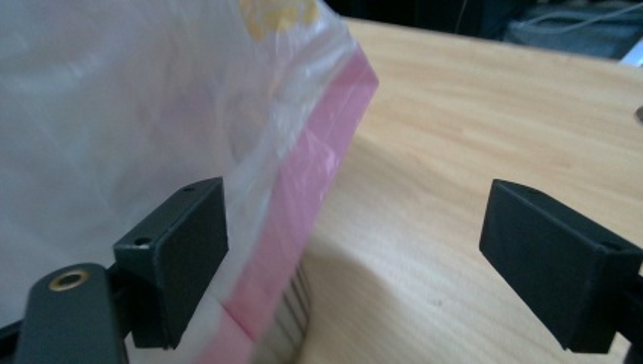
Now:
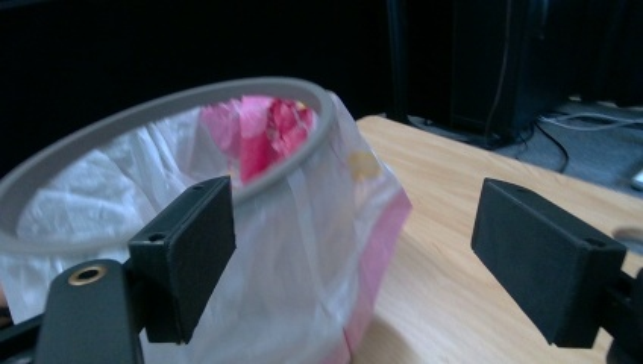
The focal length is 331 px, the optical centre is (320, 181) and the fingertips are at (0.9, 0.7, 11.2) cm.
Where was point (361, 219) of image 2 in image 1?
[286, 99]
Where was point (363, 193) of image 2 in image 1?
[287, 52]
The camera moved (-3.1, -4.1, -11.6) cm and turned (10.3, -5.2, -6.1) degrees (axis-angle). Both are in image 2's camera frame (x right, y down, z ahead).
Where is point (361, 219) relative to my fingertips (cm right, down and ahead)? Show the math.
In image 1: (286, 99)
Lens distortion: small
With the camera's turn undone = (286, 99) rotated by (-10.3, 5.2, 6.1) degrees = (322, 159)
Parallax in y = 159 - 219 = -60 px
Pixels from centre = 159 - 181 = -22 px
Depth = (focal length × move down - pixels from centre × move ahead) / parallax = (331 × (-4.1) - (-22) × (-11.6)) / (-60) = (-1357.1 - 255.2) / (-60) = -1612.3 / (-60) = 26.9 cm
Right of the camera = (x - centre x) × depth / focal length = (361 - 320) × 26.9 / 331 = 3.3 cm
Down from the camera = (y - centre y) × depth / focal length = (219 - 181) × 26.9 / 331 = 3.1 cm
Offset = (right, down, depth) - fingertips = (3.3, 3.1, 26.9) - (0.9, 0.7, 11.2) = (2.4, 2.4, 15.7) cm
Is that point where the fingertips would close? no
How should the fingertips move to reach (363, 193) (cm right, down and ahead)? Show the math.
In image 1: (287, 52)
Lens distortion: small
With the camera's turn undone = (287, 52) rotated by (-10.3, 5.2, 6.1) degrees = (328, 116)
Parallax in y = 116 - 193 = -77 px
Pixels from centre = 116 - 181 = -65 px
Depth = (focal length × move down - pixels from centre × move ahead) / parallax = (331 × (-4.1) - (-65) × (-11.6)) / (-77) = (-1357.1 - 754) / (-77) = -2111.1 / (-77) = 27.4 cm
Right of the camera = (x - centre x) × depth / focal length = (363 - 320) × 27.4 / 331 = 3.6 cm
Down from the camera = (y - centre y) × depth / focal length = (193 - 181) × 27.4 / 331 = 1.0 cm
Offset = (right, down, depth) - fingertips = (3.6, 1.0, 27.4) - (0.9, 0.7, 11.2) = (2.7, 0.3, 16.2) cm
Is that point where the fingertips would close? no
